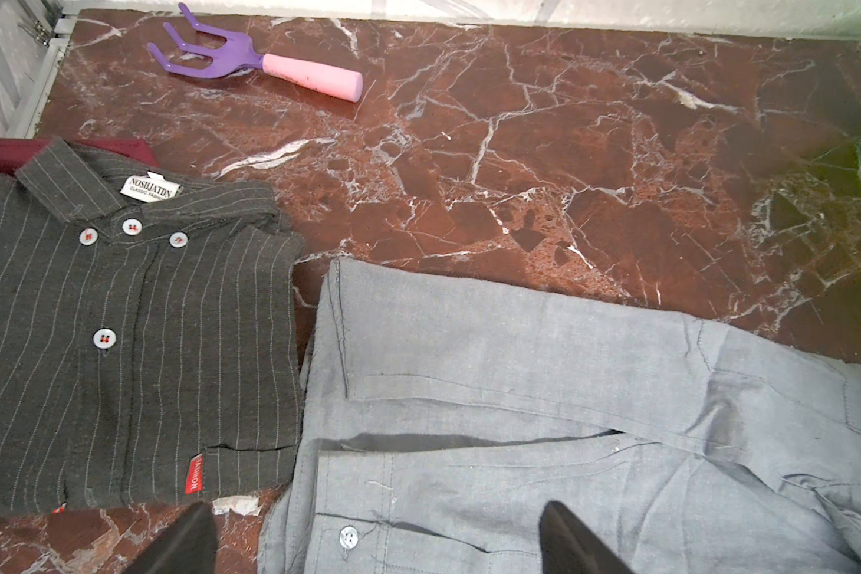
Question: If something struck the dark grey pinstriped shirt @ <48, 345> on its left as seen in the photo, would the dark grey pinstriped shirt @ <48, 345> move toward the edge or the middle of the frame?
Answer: the middle

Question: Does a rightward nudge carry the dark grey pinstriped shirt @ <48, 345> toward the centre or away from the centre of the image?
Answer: toward the centre

